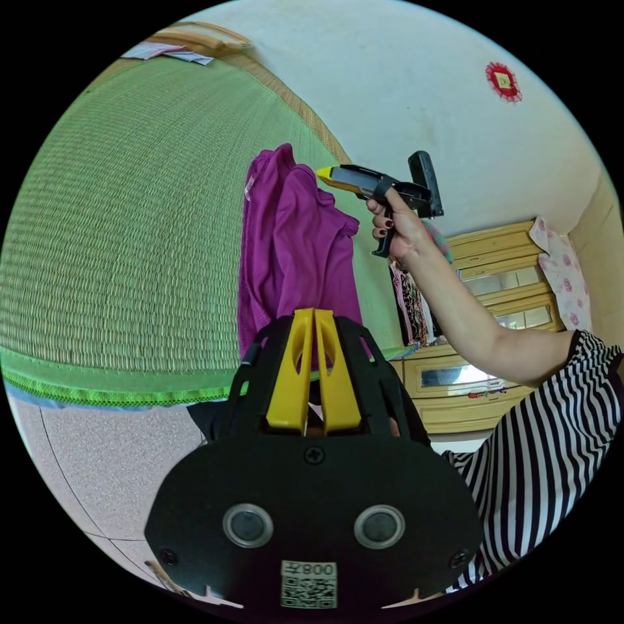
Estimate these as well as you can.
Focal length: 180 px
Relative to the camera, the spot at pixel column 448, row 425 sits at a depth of 111 centimeters.
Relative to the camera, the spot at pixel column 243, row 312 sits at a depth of 15 centimeters.
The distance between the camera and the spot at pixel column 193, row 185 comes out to 12 centimeters.
